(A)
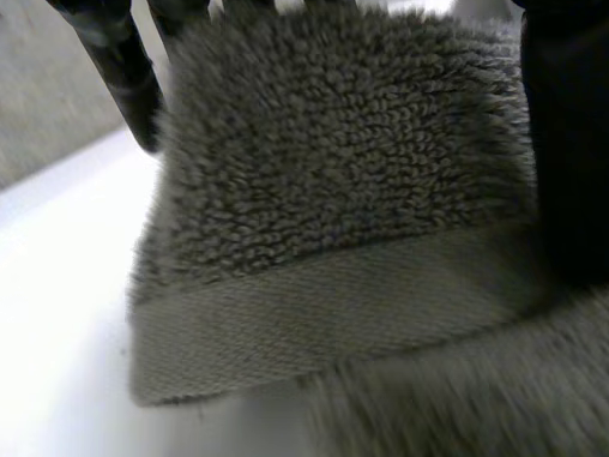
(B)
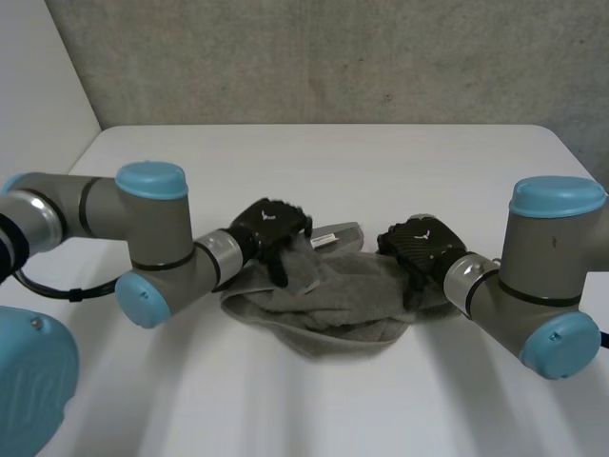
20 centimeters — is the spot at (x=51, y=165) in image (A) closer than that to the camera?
no

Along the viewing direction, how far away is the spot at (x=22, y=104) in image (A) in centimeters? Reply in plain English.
The spot at (x=22, y=104) in image (A) sits about 51.8 centimeters away.

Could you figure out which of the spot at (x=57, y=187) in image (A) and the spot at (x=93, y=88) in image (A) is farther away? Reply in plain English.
Looks like the spot at (x=93, y=88) in image (A).

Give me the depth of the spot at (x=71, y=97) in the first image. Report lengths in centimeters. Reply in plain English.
I'd say 55.0 centimeters.

